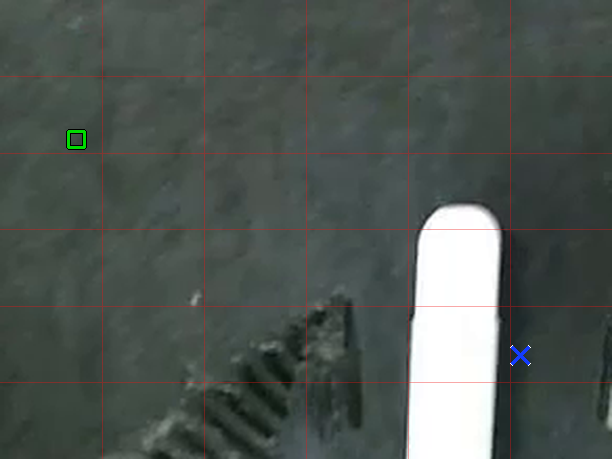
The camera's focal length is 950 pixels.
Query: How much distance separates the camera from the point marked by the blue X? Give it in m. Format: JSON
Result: {"answer_m": 0.143}
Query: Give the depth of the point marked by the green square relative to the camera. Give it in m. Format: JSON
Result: {"answer_m": 0.150}
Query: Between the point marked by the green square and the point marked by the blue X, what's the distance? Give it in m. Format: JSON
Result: {"answer_m": 0.075}
